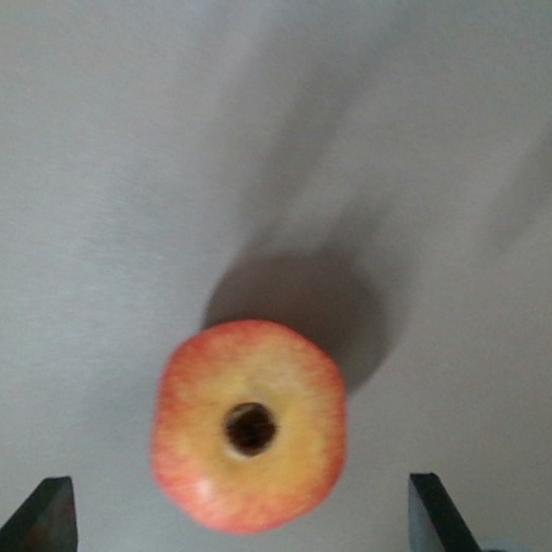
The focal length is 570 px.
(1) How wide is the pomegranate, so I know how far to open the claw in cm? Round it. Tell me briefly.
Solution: Just about 7 centimeters.
